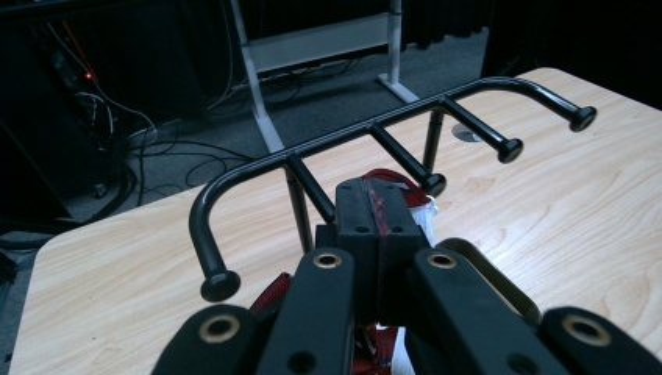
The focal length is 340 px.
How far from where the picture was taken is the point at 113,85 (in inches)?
60.91

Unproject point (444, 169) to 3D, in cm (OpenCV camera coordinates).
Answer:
(13.9, -2.3, 41.8)

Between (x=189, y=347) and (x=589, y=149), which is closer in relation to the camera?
(x=189, y=347)

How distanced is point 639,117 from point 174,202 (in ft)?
2.058

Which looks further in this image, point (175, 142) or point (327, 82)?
point (327, 82)

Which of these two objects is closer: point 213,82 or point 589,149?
point 589,149

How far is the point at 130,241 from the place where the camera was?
0.374m

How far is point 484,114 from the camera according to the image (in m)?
0.495

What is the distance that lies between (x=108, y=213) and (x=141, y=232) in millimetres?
1093

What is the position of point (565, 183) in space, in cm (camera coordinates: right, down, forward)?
(26.8, -0.5, 38.5)

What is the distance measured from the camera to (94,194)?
1340 millimetres

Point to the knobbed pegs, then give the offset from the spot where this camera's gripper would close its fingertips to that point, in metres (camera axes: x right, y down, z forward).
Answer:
(406,160), offset (0.023, -0.019, 0.032)

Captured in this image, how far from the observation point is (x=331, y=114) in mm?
1667

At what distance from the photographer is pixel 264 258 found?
34.5 cm

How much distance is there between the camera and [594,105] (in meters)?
0.492

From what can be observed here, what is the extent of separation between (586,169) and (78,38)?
5.910 ft

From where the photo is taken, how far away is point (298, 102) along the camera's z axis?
178.2 centimetres

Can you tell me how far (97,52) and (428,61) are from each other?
1695mm
